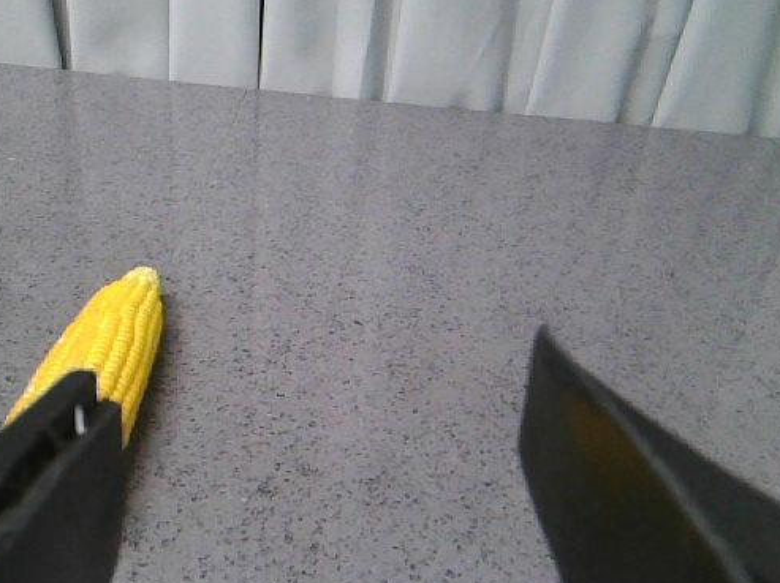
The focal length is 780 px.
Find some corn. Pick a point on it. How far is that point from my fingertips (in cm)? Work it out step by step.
Where the fingertips would meet: at (322, 419), depth ≈ 11.7 cm
Corn: at (111, 342), depth ≈ 37.3 cm
Ahead = object depth − fingertip depth = 37.3 − 11.7 = 25.6 cm
Right of the fingertips ≈ -9.4 cm
Down from the fingertips ≈ 3.3 cm
Total distance = √(ahead² + right² + down²) = √(25.6² + (-9.4)² + 3.3²) = 27.5 cm
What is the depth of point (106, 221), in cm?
55.4
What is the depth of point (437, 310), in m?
0.491
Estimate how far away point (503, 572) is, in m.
0.333
